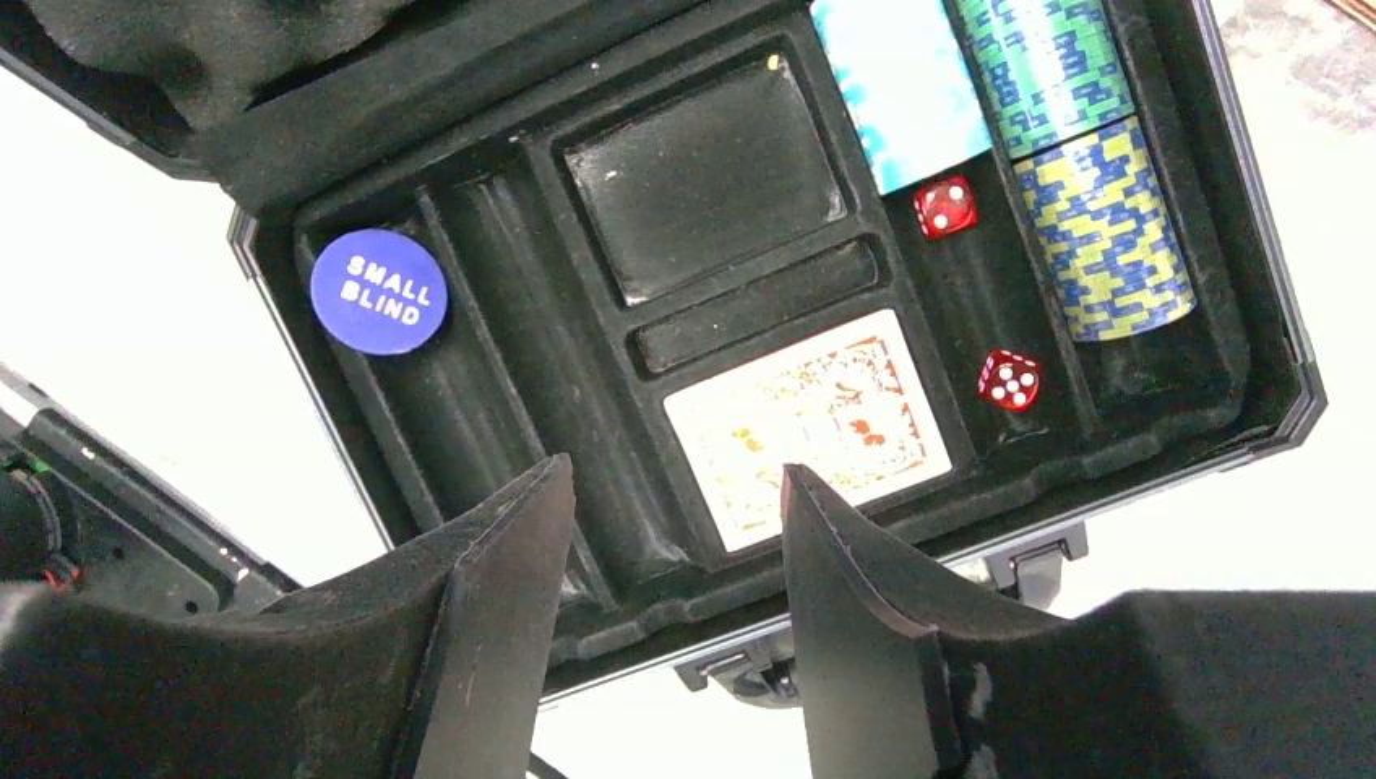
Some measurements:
Query: The red dice at pixel column 1010, row 377 width? Report lengths in centimeters.
Result: 2.1
Query: What depth would a depth sensor at the camera report for the red dice at pixel column 1010, row 377? Report lengths in centimeters.
Result: 25.5
Query: For the log: distance between the blue disc at pixel column 380, row 292 and the red dice at pixel column 1010, row 377? Report lengths in centimeters.
Result: 23.5
